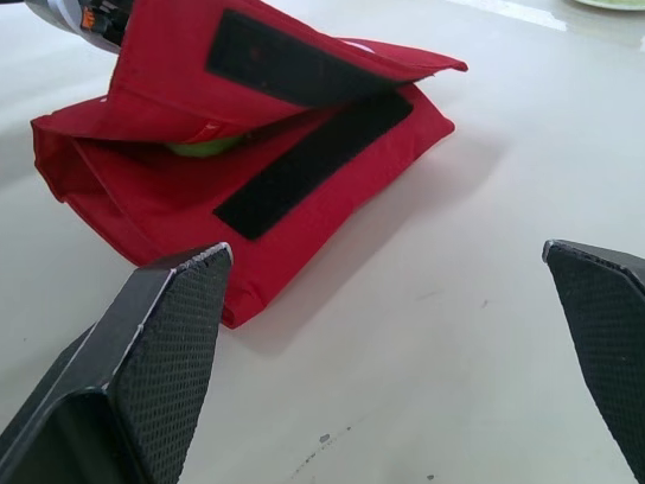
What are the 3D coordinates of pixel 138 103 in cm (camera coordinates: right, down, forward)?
(-7.4, -5.5, 18.5)

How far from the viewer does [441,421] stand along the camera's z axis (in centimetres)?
15.6

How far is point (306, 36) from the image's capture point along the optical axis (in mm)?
200

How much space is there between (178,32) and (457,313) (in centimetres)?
15.6

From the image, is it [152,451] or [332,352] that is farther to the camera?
[332,352]

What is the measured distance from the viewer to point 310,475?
0.15m

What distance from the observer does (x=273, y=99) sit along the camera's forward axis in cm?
21.2

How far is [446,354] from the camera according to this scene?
17.6 centimetres

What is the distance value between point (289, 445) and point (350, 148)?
0.14m

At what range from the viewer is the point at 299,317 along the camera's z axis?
0.20m

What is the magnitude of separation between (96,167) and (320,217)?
4.01 inches

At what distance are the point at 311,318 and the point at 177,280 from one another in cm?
12.6

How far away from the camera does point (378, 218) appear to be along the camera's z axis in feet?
0.78

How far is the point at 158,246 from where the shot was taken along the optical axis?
0.19 m

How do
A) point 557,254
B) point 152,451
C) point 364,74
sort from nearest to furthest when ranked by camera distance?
point 152,451, point 557,254, point 364,74

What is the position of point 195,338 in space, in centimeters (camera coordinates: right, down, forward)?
(-2.2, 1.7, 8.1)

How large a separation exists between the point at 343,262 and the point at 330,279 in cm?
1.2

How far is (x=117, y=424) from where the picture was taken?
0.06 m

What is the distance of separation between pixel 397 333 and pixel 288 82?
0.12 meters

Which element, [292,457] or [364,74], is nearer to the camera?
[292,457]

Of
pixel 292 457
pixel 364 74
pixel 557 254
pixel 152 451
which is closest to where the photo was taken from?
pixel 152 451

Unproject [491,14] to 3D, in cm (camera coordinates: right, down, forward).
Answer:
(16.3, -22.0, 43.4)

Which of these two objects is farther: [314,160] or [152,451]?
[314,160]
